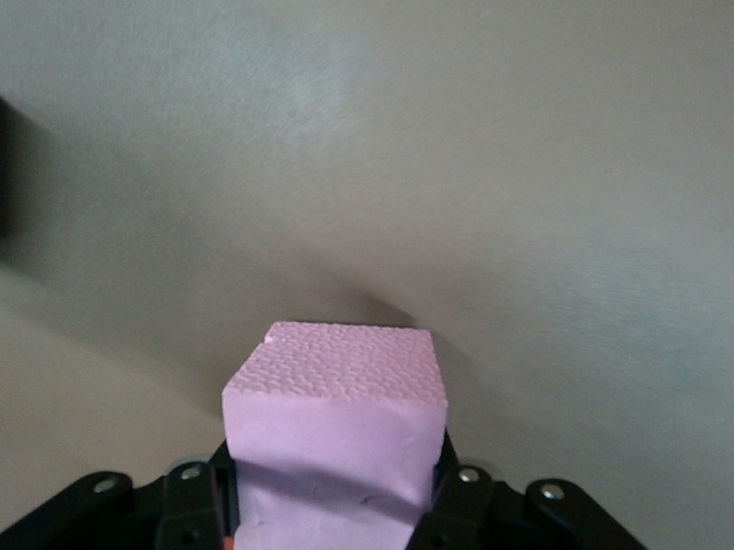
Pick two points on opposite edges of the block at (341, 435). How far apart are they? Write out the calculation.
Physical size ≈ 6.0 cm
Edge pixels: (226, 435), (443, 435)
Size in pixels = 443 - 226 = 217 px
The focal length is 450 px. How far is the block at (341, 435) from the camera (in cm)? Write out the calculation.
Depth = focal length · physical size / size in pixels = 450 · 6.0 / 217 = 12.4 cm
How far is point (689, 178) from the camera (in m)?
0.16
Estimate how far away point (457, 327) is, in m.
0.18
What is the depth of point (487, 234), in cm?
17.3
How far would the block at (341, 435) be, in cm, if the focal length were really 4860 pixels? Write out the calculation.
Depth = focal length · physical size / size in pixels = 4860 · 6.0 / 217 = 134.4 cm
